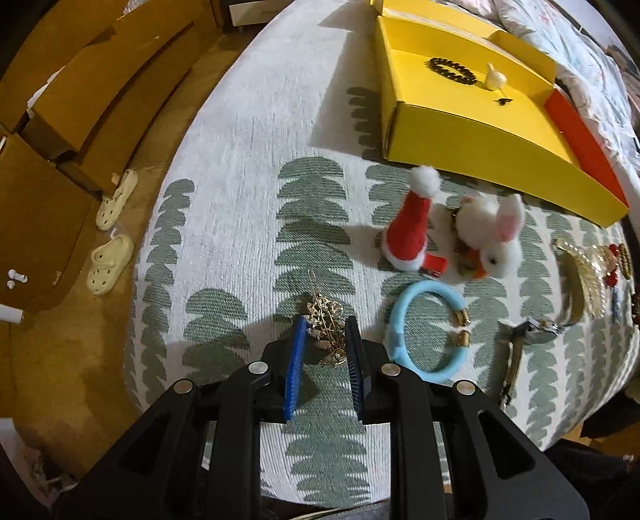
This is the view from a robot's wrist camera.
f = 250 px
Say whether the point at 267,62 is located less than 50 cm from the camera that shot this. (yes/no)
yes
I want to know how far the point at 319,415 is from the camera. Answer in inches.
The range from the camera to the point at 319,415 is 4.6 in.
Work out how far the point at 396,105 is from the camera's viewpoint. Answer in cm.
From the viewpoint of this photo, the point at 396,105 is 12.2 cm away.
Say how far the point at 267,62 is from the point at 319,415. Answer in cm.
The distance separating the point at 267,62 and the point at 319,415 is roughly 35.8 cm.
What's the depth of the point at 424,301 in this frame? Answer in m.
From the lens, the point at 424,301 is about 0.147 m away.
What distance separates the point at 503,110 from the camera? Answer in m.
The camera is separated from the point at 503,110 by 0.202 m.
